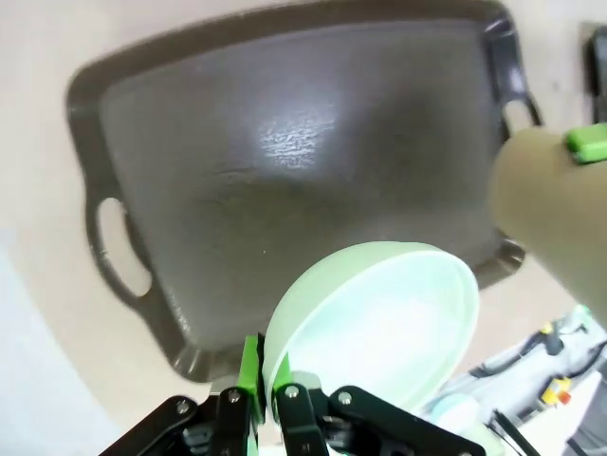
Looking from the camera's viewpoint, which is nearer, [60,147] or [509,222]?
[509,222]

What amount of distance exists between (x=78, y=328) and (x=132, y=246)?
0.12 meters

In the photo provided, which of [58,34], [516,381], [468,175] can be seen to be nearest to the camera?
[58,34]

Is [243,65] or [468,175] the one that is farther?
[468,175]

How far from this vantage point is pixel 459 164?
295 mm

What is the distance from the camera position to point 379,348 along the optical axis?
0.598 ft

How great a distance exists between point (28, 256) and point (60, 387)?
16.6 centimetres

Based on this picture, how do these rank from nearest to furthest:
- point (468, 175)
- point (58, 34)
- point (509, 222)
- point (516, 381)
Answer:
point (509, 222)
point (58, 34)
point (468, 175)
point (516, 381)

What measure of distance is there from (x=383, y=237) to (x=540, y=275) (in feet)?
0.89

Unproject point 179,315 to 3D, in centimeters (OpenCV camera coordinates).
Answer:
(-10.5, 7.3, 29.4)

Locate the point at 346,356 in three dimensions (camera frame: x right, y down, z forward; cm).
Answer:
(2.8, 6.7, 18.0)

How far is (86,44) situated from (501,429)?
3.094 ft

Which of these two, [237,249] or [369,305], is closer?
[369,305]

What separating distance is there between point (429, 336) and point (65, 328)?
32.3cm

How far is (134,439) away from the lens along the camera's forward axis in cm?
8.9

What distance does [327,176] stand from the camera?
0.28 m

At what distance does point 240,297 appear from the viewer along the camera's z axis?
0.976 feet

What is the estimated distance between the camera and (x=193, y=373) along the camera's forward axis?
0.30m

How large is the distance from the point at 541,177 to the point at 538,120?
7.85 inches

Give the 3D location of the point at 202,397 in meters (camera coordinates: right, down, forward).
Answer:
(-0.101, 0.177, 0.337)

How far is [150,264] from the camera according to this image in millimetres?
272

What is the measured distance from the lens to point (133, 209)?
0.837 ft

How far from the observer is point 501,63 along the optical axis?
26.0cm
